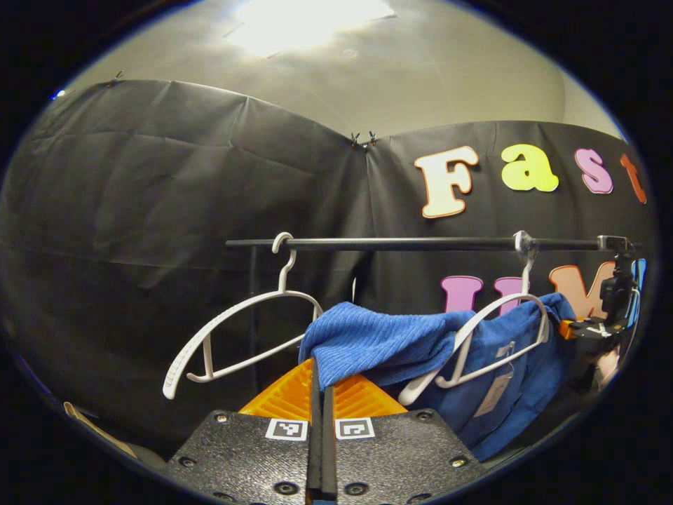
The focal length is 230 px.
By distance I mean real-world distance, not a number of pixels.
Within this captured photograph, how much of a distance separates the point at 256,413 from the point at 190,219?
0.53 meters

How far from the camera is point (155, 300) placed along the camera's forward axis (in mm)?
361

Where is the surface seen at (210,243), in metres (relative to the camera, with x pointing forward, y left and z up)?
(0.485, 0.306, 0.025)

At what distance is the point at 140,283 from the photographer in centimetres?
34.0

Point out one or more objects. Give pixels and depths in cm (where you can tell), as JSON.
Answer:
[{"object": "blue corduroy garment", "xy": [385, 340]}, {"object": "black rail", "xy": [420, 243], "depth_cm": 24.6}]

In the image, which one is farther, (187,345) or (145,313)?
(145,313)

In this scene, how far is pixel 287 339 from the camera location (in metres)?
0.61

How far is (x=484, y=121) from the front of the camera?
0.66 metres

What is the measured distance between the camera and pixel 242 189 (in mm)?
571

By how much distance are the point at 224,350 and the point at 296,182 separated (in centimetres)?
63.7

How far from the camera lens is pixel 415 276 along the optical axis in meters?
0.80

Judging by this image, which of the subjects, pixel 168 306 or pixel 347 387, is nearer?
pixel 347 387

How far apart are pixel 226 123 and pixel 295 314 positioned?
0.74m

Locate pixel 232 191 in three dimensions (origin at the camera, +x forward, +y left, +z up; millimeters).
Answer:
(547, 283, 191)

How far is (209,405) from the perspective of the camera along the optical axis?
41.6 centimetres

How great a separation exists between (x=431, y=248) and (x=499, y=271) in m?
0.55

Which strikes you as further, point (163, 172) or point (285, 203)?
point (285, 203)

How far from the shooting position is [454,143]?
76.8cm
